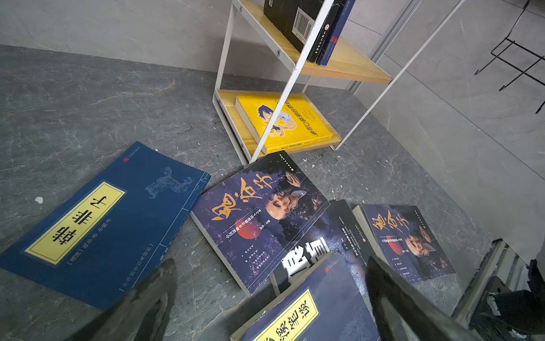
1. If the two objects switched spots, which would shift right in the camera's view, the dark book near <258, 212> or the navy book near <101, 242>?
the navy book
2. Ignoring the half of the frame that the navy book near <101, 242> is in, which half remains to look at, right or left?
right
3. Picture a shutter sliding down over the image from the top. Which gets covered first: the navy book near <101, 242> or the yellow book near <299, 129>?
the yellow book
